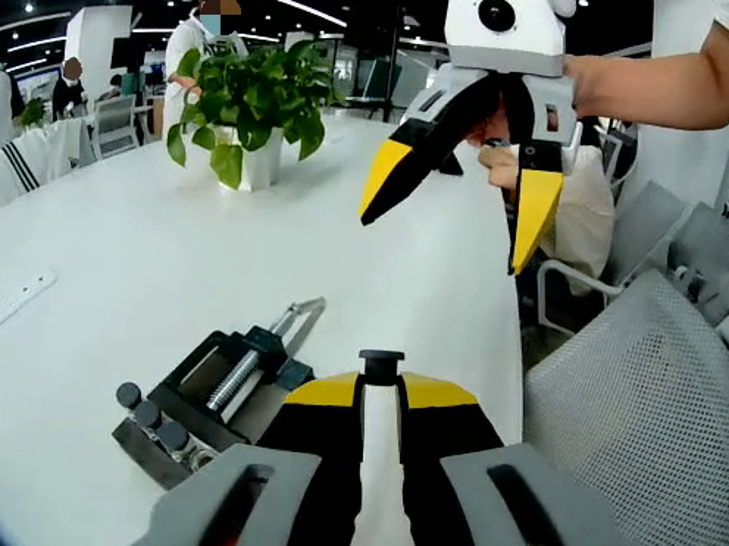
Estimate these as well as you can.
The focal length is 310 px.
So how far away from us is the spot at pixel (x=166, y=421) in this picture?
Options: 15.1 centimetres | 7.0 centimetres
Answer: 15.1 centimetres
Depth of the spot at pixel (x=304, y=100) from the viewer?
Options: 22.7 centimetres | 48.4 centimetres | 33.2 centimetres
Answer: 48.4 centimetres
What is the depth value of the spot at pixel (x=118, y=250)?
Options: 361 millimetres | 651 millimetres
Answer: 361 millimetres
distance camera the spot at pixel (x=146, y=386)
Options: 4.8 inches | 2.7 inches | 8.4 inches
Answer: 8.4 inches
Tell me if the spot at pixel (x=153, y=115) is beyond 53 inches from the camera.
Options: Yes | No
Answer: Yes
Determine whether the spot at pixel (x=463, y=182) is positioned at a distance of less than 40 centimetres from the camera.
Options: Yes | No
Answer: No
